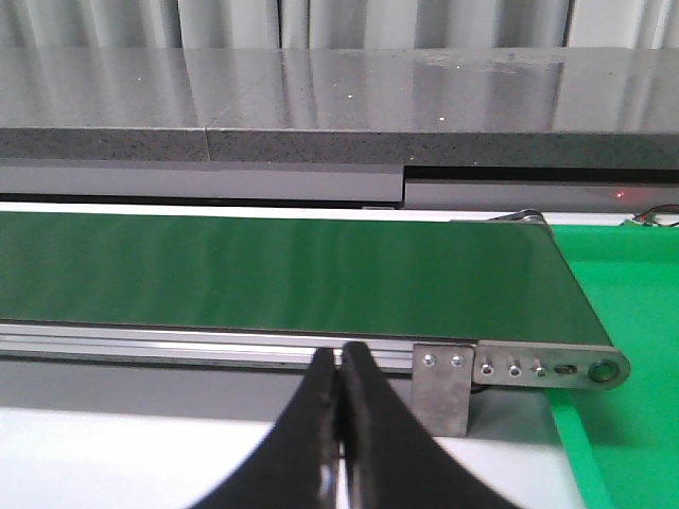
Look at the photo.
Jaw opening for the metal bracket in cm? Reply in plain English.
I'd say 3.3 centimetres.
